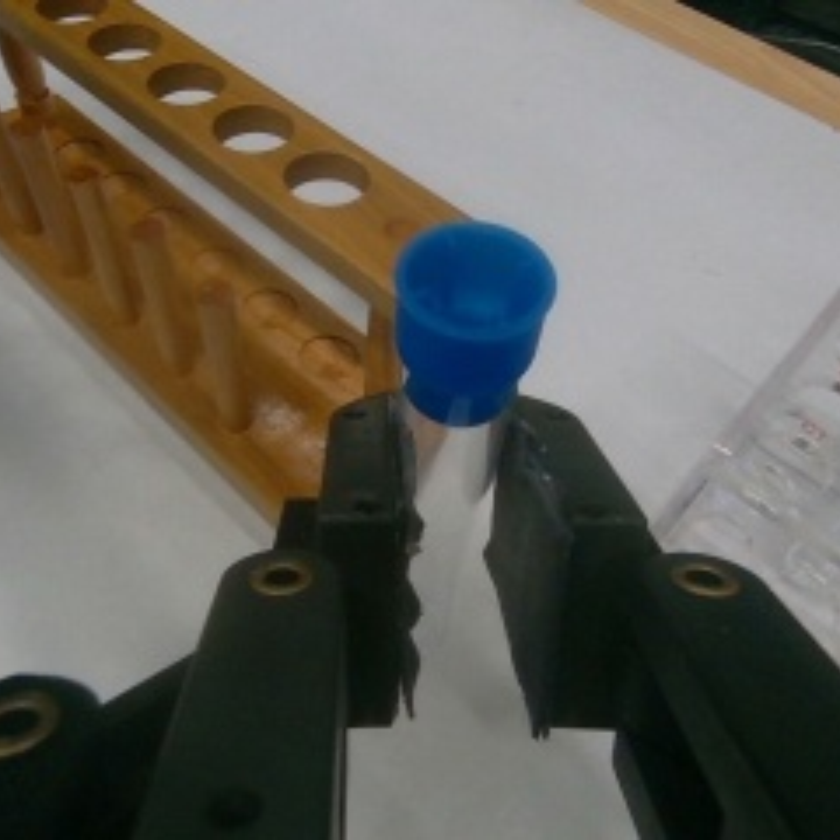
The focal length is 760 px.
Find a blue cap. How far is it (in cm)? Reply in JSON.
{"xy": [474, 274], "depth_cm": 7.1}
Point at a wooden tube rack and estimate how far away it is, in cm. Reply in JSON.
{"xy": [229, 341], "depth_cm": 20.2}
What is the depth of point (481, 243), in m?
0.07
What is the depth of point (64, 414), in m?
0.25
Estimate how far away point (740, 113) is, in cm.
39.1
